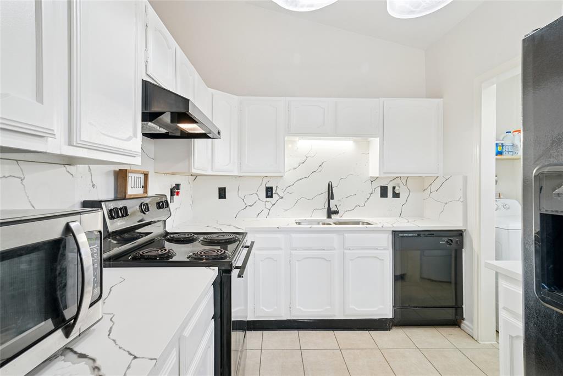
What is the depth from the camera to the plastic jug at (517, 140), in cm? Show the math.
Edge pixels: (516, 129), (518, 155)
Physical span across the view ≈ 27.7 cm
Span in the image = sqrt((518 - 516)^2 + (155 - 129)^2) = 26 px
Focal length ≈ 280 px
Distance from the camera = focal length * physical span / span in the image = 280 * 27.7 / 26 = 298.3 cm
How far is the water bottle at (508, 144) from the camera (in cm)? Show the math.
Edge pixels: (507, 131), (508, 155)
Physical span across the view ≈ 25.8 cm
Span in the image = sqrt((508 - 507)^2 + (155 - 131)^2) = 24 px
Distance from the camera = focal length * physical span / span in the image = 280 * 25.8 / 24 = 301.0 cm
